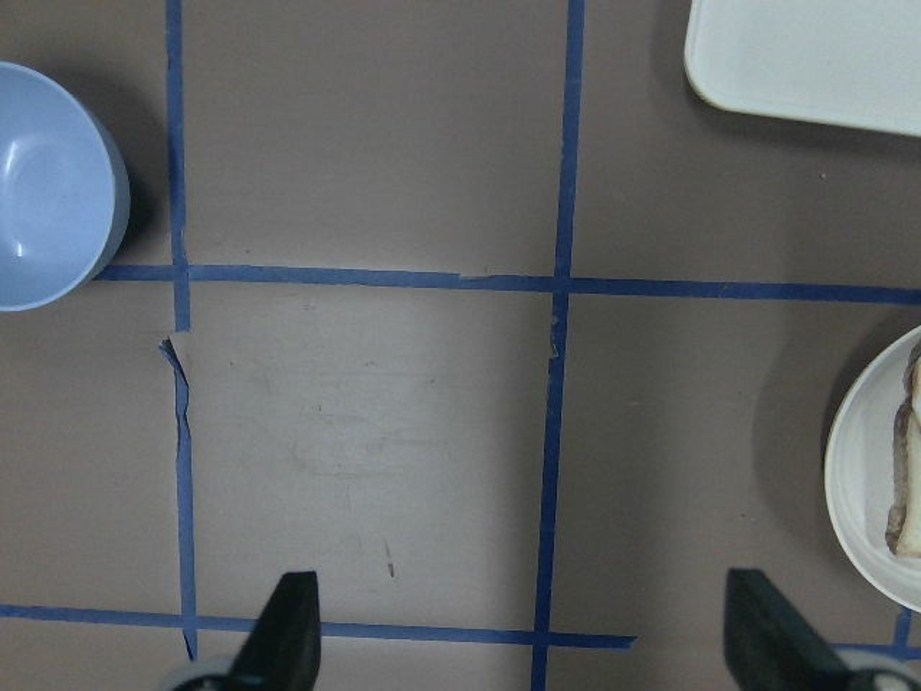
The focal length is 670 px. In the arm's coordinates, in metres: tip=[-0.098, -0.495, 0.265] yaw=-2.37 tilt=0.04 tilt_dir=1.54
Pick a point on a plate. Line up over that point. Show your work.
Plate: at (858, 454)
Going straight down, the gripper lands at: (497, 379)
Gap right in the picture ≈ 0.230 m
Gap up in the picture ≈ -0.048 m
Picture right, in the arm's axes = (cos(yaw), sin(yaw)) = (cos(-2.37), sin(-2.37)) = (-0.717, -0.697)
Picture up, in the arm's axes = (-sin(yaw), cos(yaw)) = (0.697, -0.717)
Move = gap right * picture right + gap up * picture up = 0.230 * (-0.717, -0.697) + (-0.048) * (0.697, -0.717) = (-0.198, -0.126) m
Goal = tip + move = (-0.098, -0.495) + (-0.198, -0.126) = (-0.296, -0.621) m
Length of the move = sqrt((-0.198)^2 + (-0.126)^2) = 0.235 m
Lined up before moving (within 0.02 m)? 0.235 >= 0.02, so no
